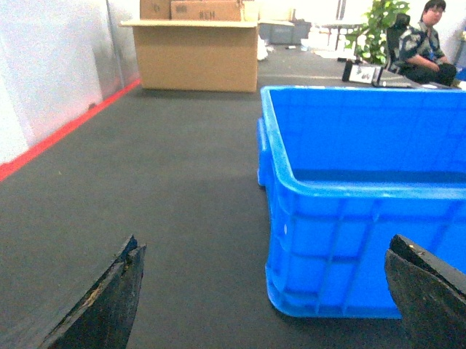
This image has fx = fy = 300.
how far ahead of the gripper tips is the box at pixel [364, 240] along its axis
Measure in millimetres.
118
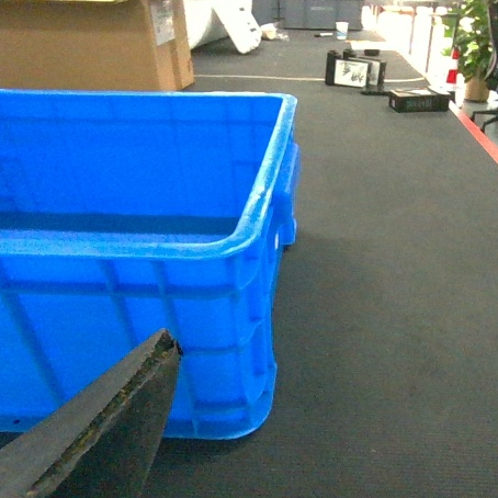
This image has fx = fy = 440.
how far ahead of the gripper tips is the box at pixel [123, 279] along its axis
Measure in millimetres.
115
